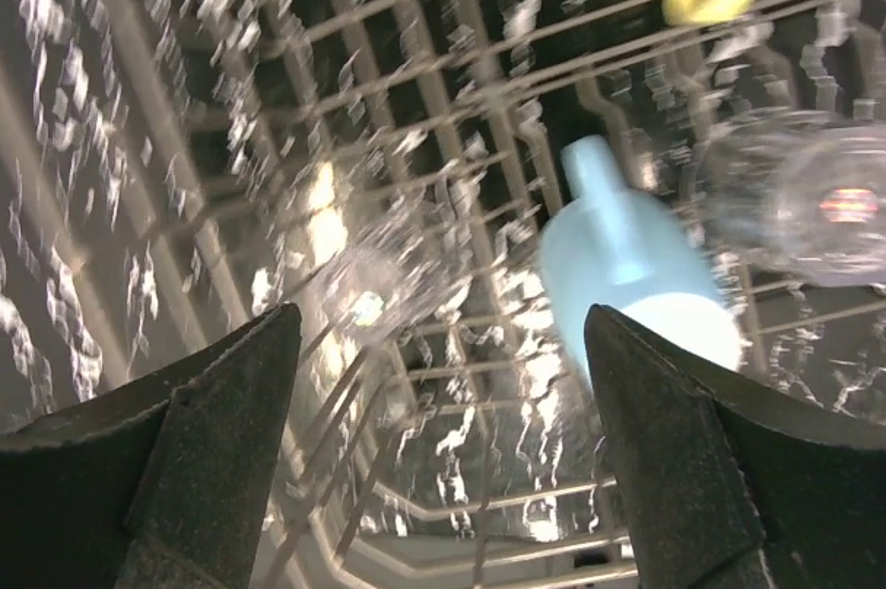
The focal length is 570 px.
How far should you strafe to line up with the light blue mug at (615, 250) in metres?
right by 0.07 meters
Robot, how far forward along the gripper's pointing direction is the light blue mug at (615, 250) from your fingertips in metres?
about 0.07 meters
